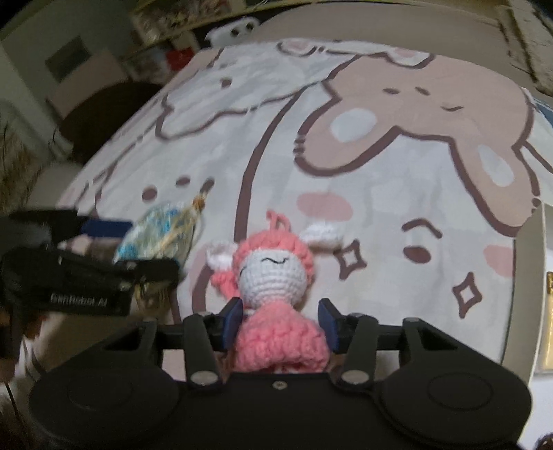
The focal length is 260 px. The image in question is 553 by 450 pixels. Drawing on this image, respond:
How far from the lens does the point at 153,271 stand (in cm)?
16.7

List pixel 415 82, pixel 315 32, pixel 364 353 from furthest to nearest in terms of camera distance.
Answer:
pixel 315 32 → pixel 415 82 → pixel 364 353

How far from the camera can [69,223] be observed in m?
0.169

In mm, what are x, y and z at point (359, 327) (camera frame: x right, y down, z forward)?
(27, 31, 85)

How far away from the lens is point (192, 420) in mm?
41

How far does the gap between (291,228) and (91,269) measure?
156mm

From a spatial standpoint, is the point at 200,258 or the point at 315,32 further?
the point at 315,32

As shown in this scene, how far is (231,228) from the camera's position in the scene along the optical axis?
0.749ft

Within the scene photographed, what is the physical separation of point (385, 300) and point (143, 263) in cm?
17.2

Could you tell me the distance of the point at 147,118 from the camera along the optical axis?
383mm

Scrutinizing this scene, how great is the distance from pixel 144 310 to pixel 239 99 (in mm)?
315

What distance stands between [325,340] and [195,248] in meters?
0.155

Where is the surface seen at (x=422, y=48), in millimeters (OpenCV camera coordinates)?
(288, -393, 360)

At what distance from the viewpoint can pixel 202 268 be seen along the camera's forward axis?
21.2cm

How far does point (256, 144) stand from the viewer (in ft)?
0.915

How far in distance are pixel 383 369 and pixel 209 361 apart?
0.121 metres

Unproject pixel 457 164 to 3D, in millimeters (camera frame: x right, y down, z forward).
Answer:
(177, -76, 209)

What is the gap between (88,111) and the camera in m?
0.815

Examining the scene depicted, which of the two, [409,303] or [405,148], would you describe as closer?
[409,303]

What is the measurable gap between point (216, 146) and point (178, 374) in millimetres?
253

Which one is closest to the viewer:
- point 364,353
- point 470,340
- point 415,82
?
point 364,353

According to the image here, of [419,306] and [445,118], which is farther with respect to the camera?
[445,118]

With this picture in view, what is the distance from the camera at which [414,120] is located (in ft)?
0.815
